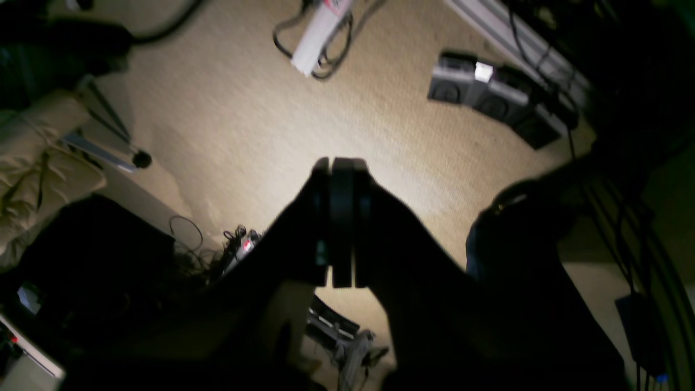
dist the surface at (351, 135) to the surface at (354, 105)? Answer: approximately 4.2 centimeters
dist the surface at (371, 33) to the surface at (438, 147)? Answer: approximately 15.4 centimeters
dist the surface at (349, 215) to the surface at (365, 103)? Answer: approximately 30.7 centimeters
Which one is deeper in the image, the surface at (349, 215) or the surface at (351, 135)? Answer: the surface at (351, 135)
